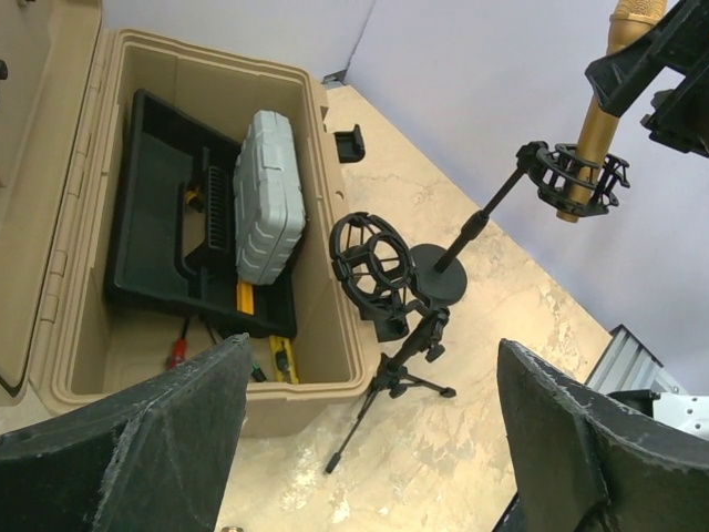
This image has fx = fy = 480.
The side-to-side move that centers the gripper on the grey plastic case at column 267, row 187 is 0.132 m left.
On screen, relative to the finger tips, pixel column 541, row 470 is lower.
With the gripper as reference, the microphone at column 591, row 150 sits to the right.
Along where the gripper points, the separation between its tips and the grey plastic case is 0.321 m.
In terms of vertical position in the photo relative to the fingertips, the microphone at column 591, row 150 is further up.
